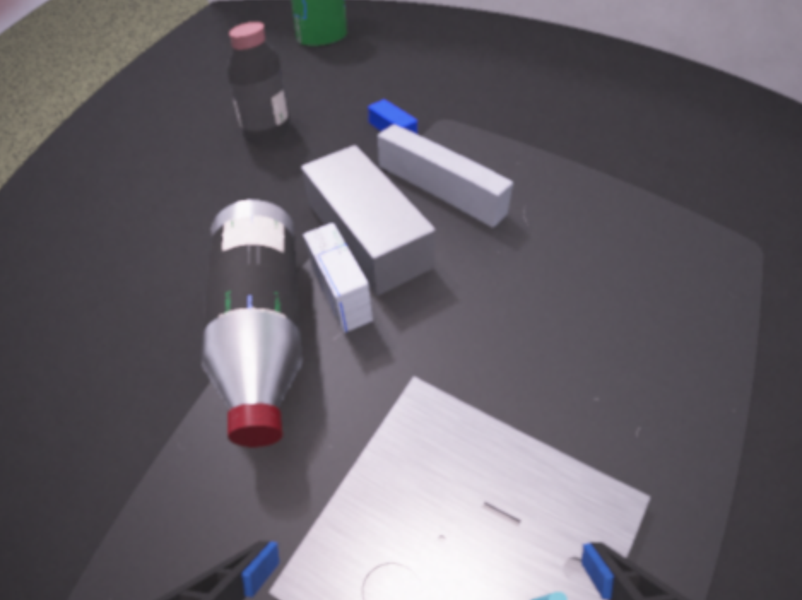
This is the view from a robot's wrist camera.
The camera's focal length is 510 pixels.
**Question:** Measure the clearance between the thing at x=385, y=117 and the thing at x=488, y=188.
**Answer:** 2.0 centimeters

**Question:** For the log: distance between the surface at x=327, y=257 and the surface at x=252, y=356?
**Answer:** 8.5 centimeters

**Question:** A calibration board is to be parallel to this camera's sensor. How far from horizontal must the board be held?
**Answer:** 37°

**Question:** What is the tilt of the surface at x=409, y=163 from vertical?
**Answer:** 0°

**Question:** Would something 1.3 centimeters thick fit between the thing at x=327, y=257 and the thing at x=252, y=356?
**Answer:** nope

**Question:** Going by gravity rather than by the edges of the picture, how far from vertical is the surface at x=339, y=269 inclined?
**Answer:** 90°

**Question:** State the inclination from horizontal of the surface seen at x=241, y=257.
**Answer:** 3°

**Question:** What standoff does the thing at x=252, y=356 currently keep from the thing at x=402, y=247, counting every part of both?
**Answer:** 2.8 centimeters

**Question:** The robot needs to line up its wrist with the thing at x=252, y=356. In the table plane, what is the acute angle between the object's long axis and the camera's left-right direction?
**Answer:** 80°

